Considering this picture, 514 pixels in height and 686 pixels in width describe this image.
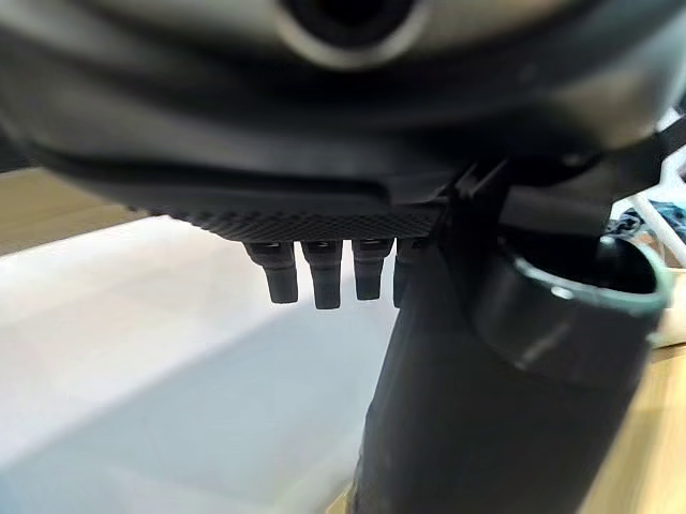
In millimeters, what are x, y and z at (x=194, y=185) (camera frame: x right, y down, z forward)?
(-29, -15, 57)

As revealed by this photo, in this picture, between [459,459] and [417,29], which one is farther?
[459,459]

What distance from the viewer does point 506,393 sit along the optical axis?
60mm

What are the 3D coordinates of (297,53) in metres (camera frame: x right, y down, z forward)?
(-0.008, -0.028, 0.042)

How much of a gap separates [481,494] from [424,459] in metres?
0.01

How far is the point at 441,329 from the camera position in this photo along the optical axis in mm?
65

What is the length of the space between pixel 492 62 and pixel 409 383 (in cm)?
6.1

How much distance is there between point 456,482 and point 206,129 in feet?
0.27

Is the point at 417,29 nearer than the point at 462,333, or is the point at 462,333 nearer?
the point at 417,29

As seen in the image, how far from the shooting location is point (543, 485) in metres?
0.07

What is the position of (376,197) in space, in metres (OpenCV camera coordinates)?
(0.003, -0.014, 0.061)

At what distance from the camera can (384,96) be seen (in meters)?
0.05

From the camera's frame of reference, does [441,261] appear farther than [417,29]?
Yes

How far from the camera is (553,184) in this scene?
0.06 metres

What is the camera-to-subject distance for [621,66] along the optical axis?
0.04 meters

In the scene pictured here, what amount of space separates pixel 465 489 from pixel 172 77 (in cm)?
9.3

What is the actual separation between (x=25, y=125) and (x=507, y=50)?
0.229 ft

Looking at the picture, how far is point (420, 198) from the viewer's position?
61 mm

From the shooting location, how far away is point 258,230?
82 millimetres

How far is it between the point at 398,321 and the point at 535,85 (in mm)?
52

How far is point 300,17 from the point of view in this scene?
39 millimetres
